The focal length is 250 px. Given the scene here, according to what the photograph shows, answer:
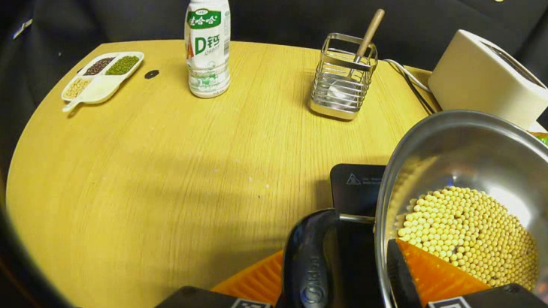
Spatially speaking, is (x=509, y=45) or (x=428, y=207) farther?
(x=509, y=45)

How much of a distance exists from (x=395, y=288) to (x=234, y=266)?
0.15 metres

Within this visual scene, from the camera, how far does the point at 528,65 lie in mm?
413

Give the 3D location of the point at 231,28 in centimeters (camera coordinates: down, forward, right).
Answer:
(-33.5, 50.9, -12.5)

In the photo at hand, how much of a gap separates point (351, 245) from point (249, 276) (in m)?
0.08

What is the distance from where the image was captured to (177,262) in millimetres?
192

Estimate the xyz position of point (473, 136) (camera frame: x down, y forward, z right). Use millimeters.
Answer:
(-16, 166, 182)

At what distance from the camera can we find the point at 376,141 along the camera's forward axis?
29.6 centimetres

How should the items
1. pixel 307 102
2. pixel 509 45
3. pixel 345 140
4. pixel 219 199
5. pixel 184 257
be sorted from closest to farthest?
pixel 184 257 → pixel 219 199 → pixel 345 140 → pixel 307 102 → pixel 509 45

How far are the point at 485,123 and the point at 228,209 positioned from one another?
268 millimetres

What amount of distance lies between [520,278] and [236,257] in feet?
0.89

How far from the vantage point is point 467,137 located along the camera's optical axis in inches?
6.59

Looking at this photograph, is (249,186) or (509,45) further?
(509,45)

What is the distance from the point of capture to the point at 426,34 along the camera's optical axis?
0.46 meters

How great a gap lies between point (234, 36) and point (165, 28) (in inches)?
7.62

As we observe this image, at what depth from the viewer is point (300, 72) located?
0.41 m

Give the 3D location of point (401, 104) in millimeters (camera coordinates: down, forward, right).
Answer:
(-95, 355, 212)

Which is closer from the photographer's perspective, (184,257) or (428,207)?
(428,207)

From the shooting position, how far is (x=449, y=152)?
17.9 cm

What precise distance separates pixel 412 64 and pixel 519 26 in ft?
1.47

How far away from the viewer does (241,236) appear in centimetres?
21.3

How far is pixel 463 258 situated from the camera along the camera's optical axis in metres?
0.13

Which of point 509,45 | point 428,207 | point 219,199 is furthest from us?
point 509,45
